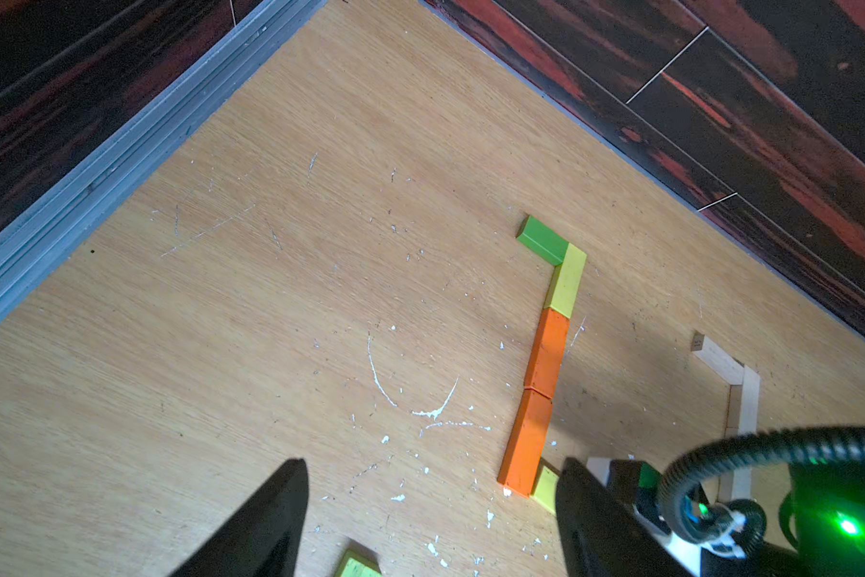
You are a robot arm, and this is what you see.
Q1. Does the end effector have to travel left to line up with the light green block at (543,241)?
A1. Nope.

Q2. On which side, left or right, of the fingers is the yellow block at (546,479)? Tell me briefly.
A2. To center on the yellow block at (546,479), the arm must translate right.

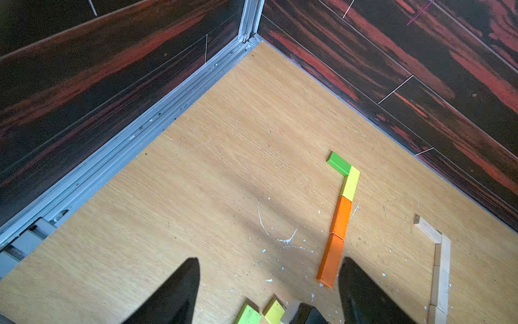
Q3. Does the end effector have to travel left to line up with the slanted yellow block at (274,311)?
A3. Nope.

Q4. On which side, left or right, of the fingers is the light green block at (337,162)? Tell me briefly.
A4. To center on the light green block at (337,162), the arm must translate right.

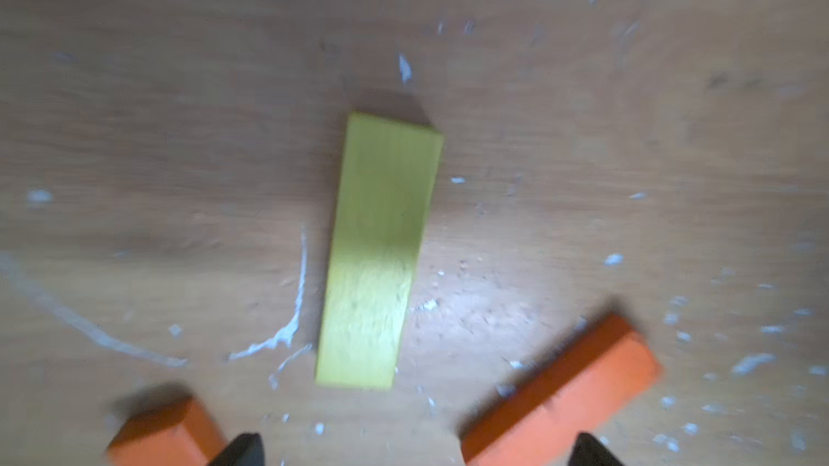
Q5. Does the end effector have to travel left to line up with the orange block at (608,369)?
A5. Nope.

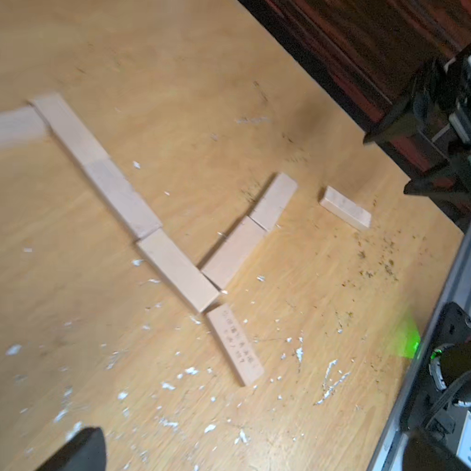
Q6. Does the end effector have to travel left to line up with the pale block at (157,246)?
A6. Yep.

